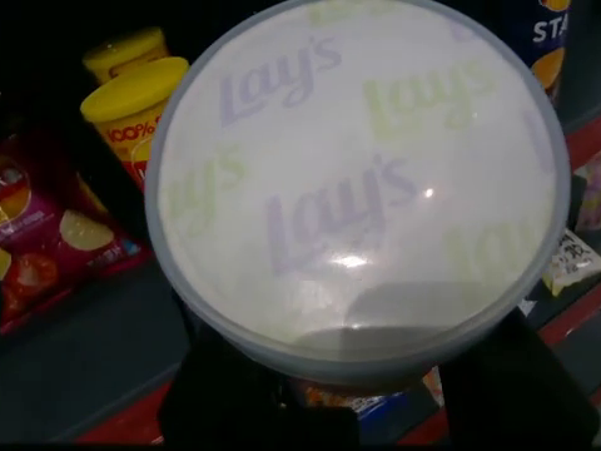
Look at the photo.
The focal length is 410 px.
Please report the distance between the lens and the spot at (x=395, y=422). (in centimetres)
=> 64.6 cm
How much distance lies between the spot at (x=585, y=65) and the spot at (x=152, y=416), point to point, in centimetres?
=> 62.5 cm
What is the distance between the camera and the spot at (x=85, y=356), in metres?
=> 0.381 m
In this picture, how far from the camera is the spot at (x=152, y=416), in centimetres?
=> 32.5 cm
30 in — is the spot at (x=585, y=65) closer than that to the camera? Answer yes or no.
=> yes
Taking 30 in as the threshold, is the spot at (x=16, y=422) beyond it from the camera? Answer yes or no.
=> no
